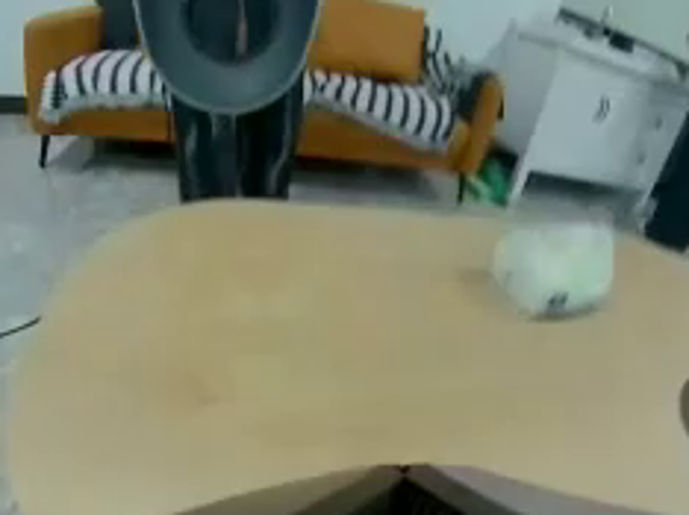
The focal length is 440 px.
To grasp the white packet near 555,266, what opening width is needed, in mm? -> Around 116 millimetres.
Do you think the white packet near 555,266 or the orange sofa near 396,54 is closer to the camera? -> The white packet.
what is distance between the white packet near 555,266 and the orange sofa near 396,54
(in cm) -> Around 162.6 centimetres.
